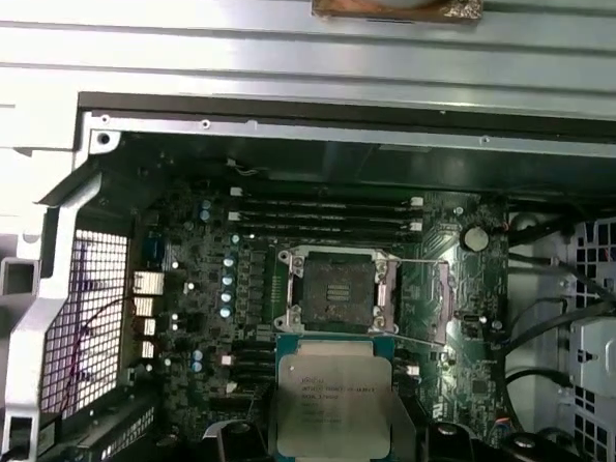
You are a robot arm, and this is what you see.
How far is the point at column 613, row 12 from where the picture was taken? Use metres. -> Estimated at 0.379 metres.
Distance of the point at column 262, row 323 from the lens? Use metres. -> Looks like 0.341 metres.
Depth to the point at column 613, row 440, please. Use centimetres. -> It's 29.5 centimetres away.
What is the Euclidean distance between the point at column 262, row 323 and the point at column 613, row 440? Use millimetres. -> I'd say 278 millimetres.
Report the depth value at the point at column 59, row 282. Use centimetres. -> Estimated at 21.0 centimetres.
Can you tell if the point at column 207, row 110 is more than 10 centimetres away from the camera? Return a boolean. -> true
